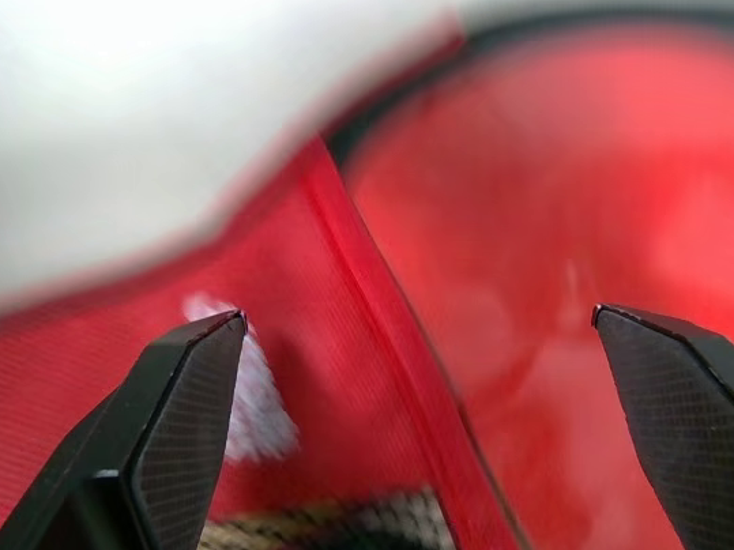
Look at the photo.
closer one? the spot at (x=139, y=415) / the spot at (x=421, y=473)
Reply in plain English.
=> The spot at (x=139, y=415) is closer to the camera.
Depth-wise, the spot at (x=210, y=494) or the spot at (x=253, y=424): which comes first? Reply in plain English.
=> The spot at (x=210, y=494) is the nearer one.
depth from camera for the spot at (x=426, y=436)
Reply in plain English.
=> It's 0.122 m away.
